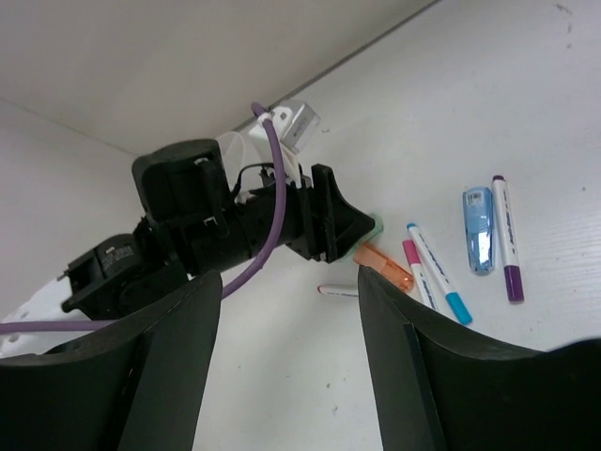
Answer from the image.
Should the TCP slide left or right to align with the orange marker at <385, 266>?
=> right
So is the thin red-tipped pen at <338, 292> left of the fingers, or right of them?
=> right
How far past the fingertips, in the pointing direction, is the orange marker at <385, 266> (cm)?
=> 15.4 cm
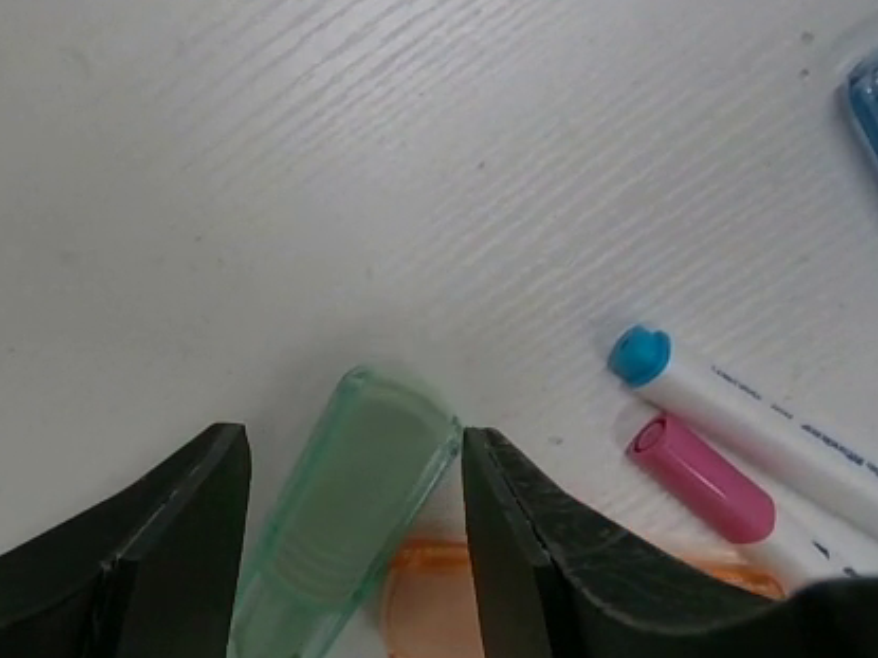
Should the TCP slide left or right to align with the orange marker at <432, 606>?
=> right
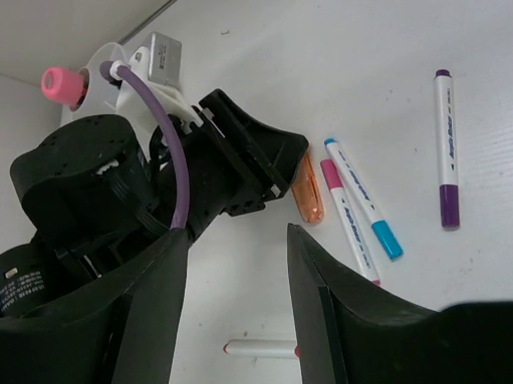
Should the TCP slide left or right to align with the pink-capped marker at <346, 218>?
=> right
